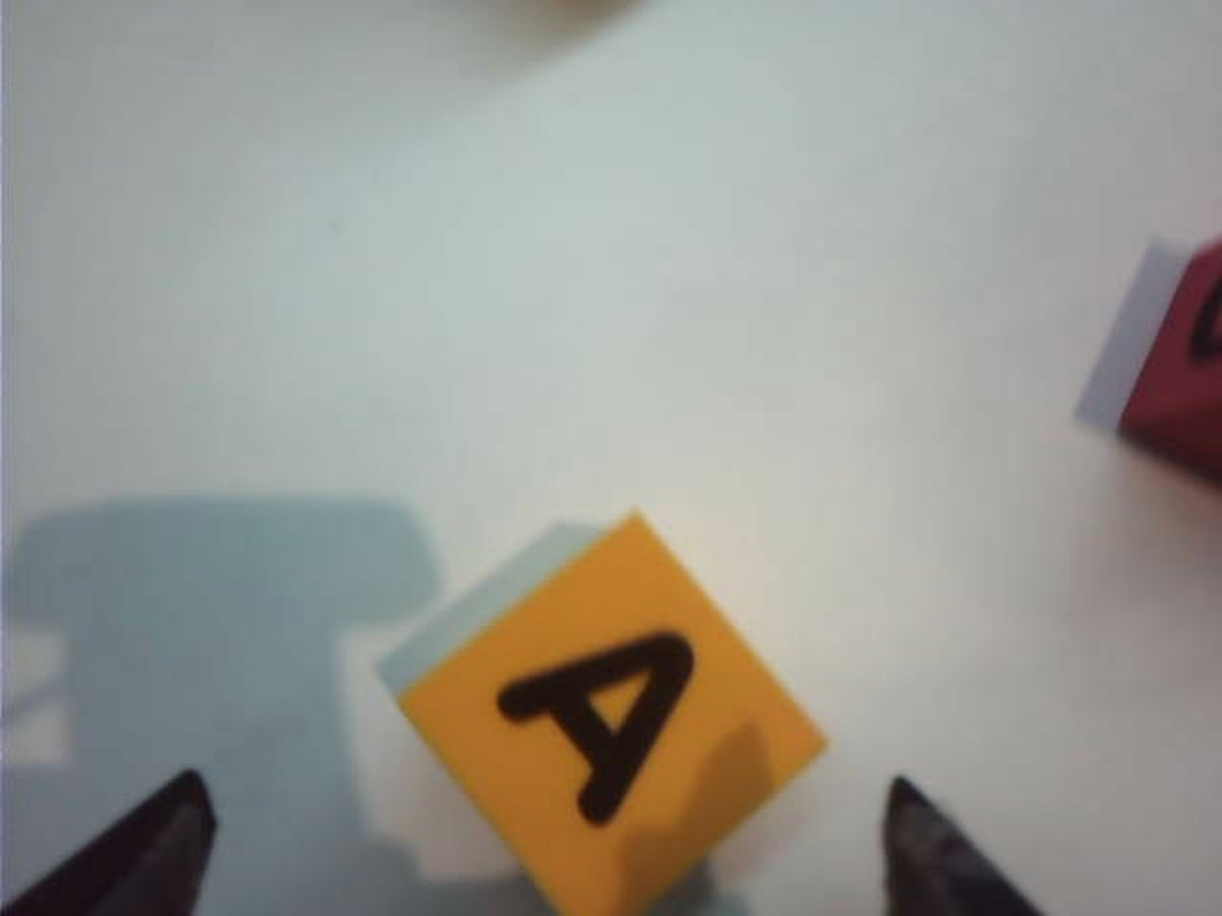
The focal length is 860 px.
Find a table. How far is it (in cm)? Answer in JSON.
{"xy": [764, 287], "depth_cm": 20.4}
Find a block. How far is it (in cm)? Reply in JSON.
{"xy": [608, 741], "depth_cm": 13.7}
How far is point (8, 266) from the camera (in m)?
0.194
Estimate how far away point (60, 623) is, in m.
0.183
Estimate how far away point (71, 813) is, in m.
0.178
